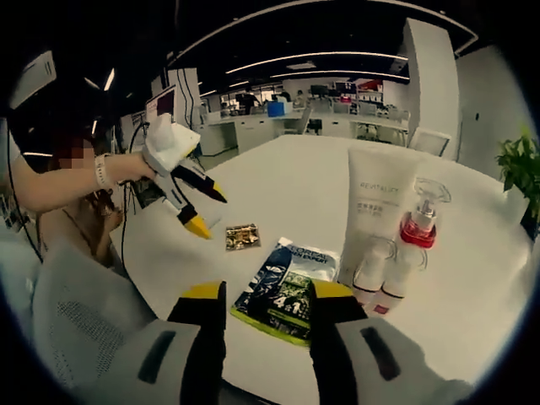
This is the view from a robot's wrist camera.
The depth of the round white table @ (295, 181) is 50.9 cm.
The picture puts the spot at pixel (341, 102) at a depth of 334.8 cm.
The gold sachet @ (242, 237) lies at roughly 33.1 cm from the camera.
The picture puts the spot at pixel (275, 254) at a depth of 28.3 cm.
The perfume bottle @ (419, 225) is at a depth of 11.0 cm.
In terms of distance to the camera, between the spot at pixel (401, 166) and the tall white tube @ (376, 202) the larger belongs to the tall white tube @ (376, 202).
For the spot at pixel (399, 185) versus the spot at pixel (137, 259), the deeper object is the spot at pixel (137, 259).
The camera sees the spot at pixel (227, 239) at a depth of 32.7 cm.
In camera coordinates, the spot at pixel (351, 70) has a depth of 358.7 cm.
